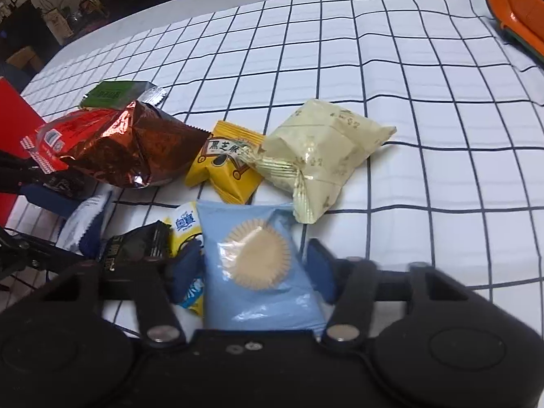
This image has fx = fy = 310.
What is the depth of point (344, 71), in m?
0.244
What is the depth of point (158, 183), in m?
0.205
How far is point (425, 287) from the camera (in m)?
0.071
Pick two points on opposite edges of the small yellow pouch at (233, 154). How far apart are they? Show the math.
Physical span ~ 4.8 cm
Edge pixels: (217, 193), (245, 128)
Span in pixels = sqrt((245 - 217)**2 + (193 - 128)**2) = 71 px
